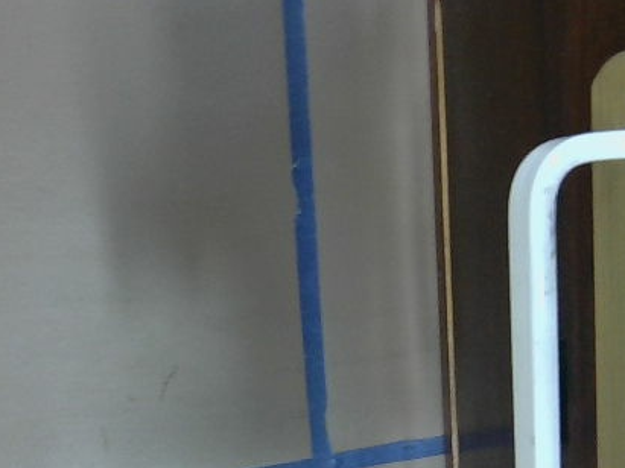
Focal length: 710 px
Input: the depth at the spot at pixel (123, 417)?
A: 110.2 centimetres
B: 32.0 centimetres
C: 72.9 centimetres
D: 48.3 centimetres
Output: B: 32.0 centimetres
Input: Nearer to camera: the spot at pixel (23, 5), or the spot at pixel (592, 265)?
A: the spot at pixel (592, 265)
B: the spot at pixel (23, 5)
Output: A: the spot at pixel (592, 265)
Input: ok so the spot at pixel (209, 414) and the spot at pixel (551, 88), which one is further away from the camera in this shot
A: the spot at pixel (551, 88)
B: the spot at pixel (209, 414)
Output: B: the spot at pixel (209, 414)
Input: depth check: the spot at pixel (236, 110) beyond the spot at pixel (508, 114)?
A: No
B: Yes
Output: B: Yes
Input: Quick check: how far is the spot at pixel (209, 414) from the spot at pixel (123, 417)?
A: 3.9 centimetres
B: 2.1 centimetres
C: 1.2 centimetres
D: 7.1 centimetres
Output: A: 3.9 centimetres
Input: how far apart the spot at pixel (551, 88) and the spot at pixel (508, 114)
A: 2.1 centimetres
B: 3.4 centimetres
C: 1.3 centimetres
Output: B: 3.4 centimetres
